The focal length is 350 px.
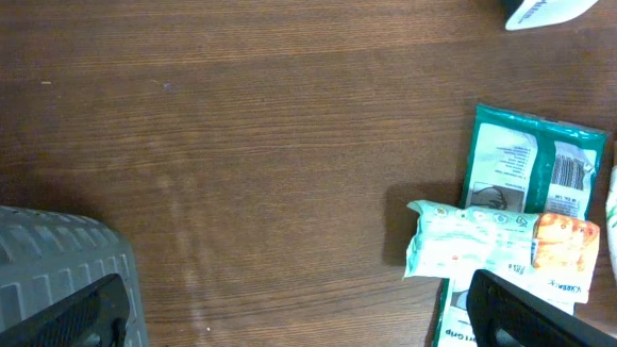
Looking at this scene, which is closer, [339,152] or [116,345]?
[116,345]

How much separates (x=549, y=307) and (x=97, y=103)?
16.27 inches

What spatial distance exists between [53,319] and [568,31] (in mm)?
514

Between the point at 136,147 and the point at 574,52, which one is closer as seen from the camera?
the point at 136,147

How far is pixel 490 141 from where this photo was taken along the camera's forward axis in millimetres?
362

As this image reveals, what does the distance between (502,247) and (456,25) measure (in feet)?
0.804

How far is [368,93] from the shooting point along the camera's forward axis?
377 millimetres

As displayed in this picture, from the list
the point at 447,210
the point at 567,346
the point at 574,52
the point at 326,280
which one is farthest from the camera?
the point at 574,52

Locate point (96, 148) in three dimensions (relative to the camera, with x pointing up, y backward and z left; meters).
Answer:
(0.026, -0.358, 0.225)

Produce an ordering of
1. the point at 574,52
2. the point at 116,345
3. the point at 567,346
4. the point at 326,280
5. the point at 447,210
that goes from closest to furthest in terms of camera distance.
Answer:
the point at 567,346 < the point at 116,345 < the point at 447,210 < the point at 326,280 < the point at 574,52

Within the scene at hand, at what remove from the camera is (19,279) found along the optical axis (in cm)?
17.6

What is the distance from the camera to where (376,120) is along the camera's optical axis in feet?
1.230

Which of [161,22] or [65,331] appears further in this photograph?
[161,22]

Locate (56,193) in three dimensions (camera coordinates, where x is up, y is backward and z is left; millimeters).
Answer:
(-21, -351, 262)

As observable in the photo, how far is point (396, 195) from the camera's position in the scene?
368 millimetres

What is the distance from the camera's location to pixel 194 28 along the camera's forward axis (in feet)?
1.230

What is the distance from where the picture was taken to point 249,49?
37.6 centimetres

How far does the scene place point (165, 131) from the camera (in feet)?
1.191

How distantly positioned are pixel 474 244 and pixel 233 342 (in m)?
0.255

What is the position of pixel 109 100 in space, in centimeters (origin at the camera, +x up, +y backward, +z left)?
(7.8, -36.3, 21.4)

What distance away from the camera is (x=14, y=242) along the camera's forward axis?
18.6cm

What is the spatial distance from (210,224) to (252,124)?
0.114m

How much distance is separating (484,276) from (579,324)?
2.3cm
